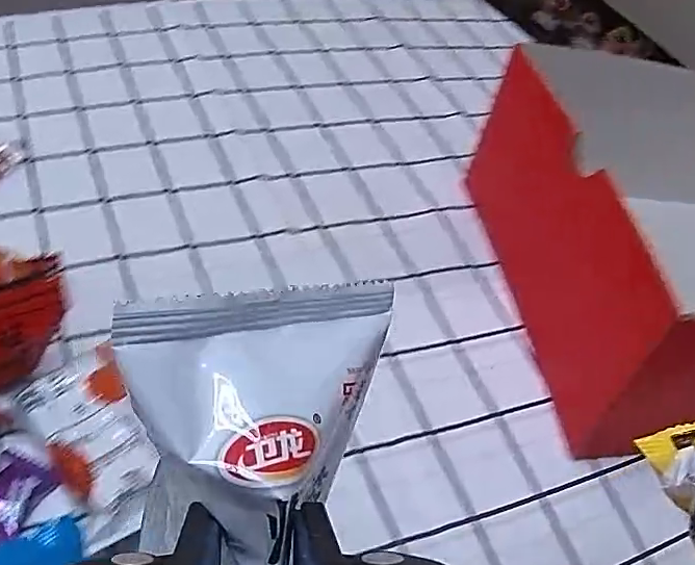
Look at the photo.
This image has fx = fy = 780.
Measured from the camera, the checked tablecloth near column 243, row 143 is 47.5 centimetres away.
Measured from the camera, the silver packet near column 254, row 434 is 12.9 centimetres away.
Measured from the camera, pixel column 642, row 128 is 47.7 centimetres away.
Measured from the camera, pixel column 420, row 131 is 52.3 centimetres away.
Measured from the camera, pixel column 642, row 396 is 32.5 centimetres away.
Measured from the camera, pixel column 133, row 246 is 39.6 centimetres away.
